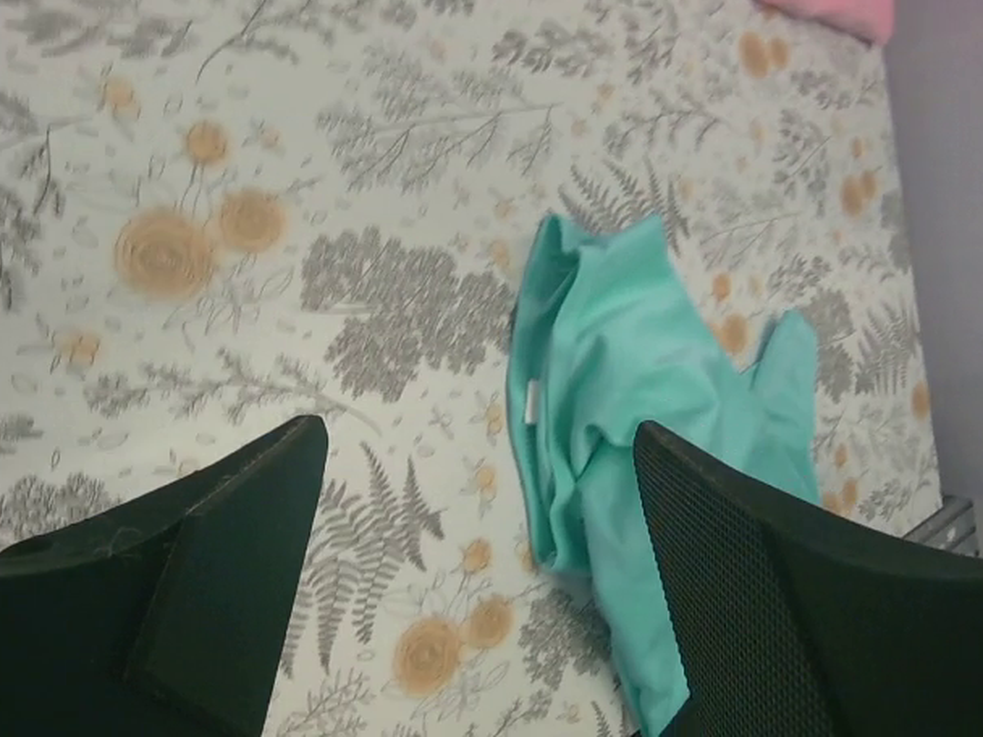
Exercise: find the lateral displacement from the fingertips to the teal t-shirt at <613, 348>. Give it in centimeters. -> 7.5 centimeters to the right
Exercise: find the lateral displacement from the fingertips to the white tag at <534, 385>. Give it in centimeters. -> 3.2 centimeters to the right
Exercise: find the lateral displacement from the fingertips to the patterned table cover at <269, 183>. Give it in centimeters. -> 10.0 centimeters to the left
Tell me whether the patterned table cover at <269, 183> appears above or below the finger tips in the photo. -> above
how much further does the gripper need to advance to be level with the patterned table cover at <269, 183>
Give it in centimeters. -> 17.2 centimeters
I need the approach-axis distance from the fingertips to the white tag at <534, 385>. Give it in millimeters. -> 142 millimeters
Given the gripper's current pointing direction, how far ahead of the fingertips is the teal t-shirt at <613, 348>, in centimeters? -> 14.8 centimeters
